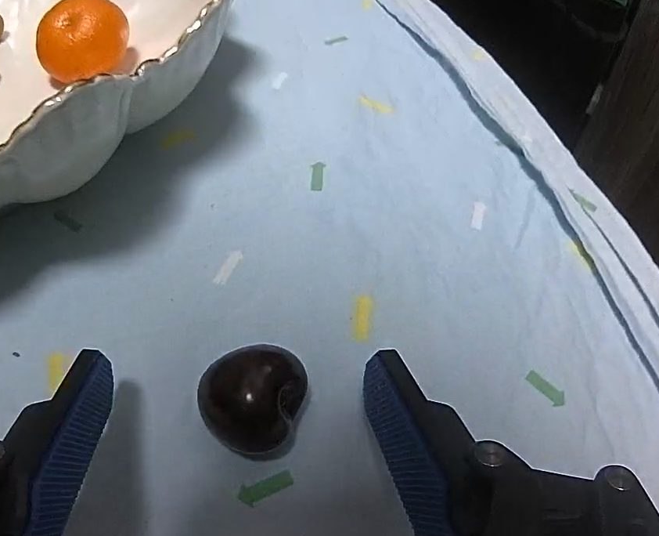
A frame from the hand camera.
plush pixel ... No plush in view.
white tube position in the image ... Not in frame.
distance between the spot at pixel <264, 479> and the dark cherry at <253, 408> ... 0.024m.
